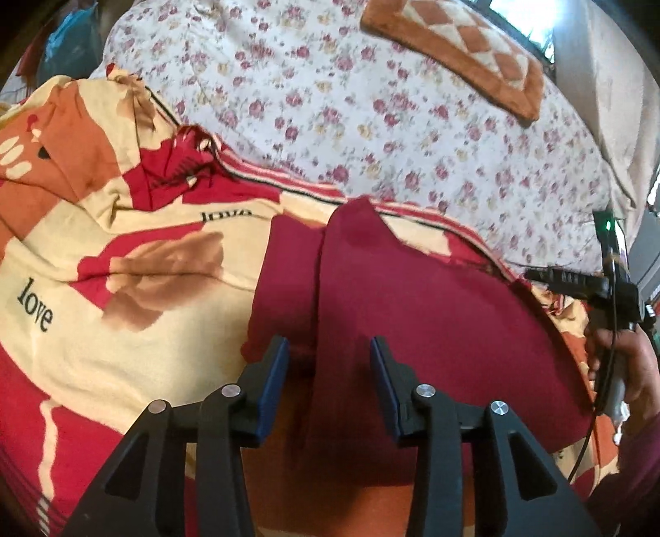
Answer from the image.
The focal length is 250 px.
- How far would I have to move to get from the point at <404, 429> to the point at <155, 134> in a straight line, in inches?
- 15.5in
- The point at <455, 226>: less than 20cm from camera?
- no
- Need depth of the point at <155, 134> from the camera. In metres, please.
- 0.242m
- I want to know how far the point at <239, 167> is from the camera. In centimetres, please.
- 30.6cm
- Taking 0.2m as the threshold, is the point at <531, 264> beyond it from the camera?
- yes
